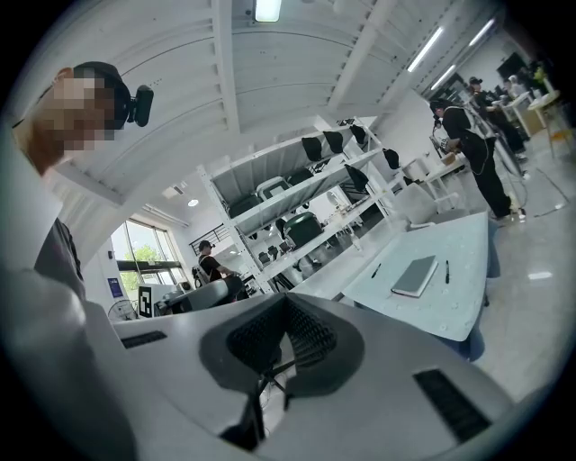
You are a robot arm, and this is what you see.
Looking at this photo, is point (360, 291) farther from the camera than point (400, 302)?
Yes.
How far off is point (386, 241) from whoever took this picture in centimeters? Roughly is fine.
106 cm.
camera to point (195, 186) distance pls
Use centimeters. Roughly is fine.
471 cm, roughly.
what's the real distance point (239, 146) to point (360, 291)
Use centimeters. Roughly is fine.
roughly 223 cm
farther from camera: point (354, 238) than point (170, 258)?
No.
